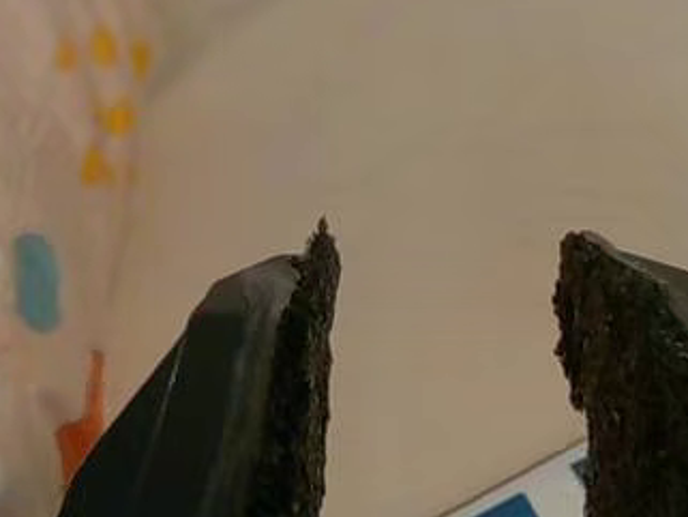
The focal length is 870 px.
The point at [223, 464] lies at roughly 7 cm from the camera.
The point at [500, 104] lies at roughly 41 cm from the camera.
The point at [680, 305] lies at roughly 8 cm from the camera.
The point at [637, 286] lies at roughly 8 cm from the camera.
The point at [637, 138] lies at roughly 39 cm from the camera.
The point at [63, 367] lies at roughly 28 cm from the camera.
